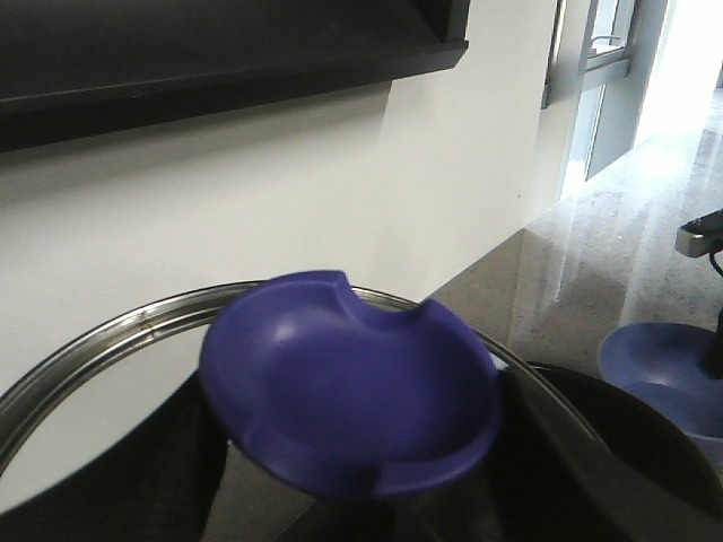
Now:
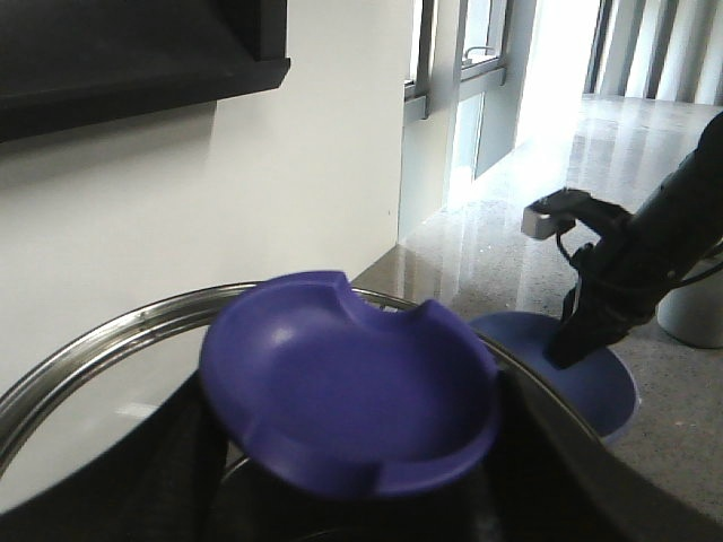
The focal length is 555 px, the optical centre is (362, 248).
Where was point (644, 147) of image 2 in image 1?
out of view
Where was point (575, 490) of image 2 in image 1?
on the gripper
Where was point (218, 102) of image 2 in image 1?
[394, 81]
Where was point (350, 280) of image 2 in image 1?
[478, 259]
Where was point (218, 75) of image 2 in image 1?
[414, 56]
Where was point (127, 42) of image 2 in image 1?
[350, 27]
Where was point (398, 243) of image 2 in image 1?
[523, 226]
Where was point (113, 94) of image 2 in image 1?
[342, 71]
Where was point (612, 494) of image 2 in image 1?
on the gripper
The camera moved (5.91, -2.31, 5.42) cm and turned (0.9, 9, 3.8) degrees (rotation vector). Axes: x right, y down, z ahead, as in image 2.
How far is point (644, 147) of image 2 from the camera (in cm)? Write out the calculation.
In image 1: out of view, so can't triangulate
Depth by eye: about 150.2 cm
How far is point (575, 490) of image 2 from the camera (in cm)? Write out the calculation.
In image 1: it moves with the camera, so can't triangulate
Depth by eye: about 7.6 cm
